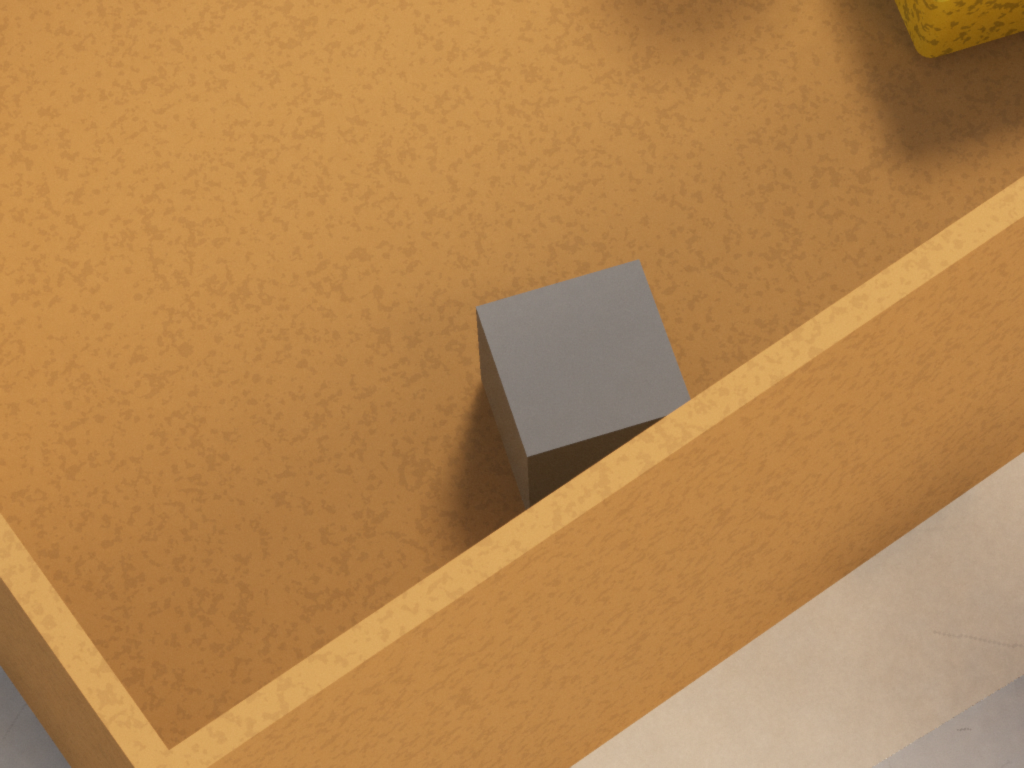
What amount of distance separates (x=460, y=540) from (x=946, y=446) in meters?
0.096

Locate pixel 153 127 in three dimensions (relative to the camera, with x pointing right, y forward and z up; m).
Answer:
(-0.073, 0.705, 0.053)

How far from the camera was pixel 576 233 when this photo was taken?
692 millimetres

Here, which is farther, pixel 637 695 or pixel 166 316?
pixel 166 316

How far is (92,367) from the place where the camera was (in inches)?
26.86

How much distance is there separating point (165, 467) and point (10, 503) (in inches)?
1.21

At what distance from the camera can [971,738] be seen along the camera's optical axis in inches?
25.58

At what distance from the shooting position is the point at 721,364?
2.229ft

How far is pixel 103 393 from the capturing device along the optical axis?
2.230 ft

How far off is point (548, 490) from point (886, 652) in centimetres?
7.2

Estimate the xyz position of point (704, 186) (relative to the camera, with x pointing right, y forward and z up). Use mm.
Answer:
(39, 696, 40)

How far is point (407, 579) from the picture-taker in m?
0.662

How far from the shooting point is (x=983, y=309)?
586 millimetres

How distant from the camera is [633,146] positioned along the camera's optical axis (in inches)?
27.57

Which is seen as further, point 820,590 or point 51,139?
point 51,139

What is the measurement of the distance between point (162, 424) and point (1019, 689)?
0.571ft

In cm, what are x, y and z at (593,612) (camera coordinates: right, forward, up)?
(1.4, 58.3, -3.9)

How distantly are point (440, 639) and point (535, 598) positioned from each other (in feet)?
0.069

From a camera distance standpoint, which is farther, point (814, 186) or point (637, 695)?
point (814, 186)

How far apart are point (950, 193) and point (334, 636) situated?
0.506 feet

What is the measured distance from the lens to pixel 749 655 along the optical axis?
657mm
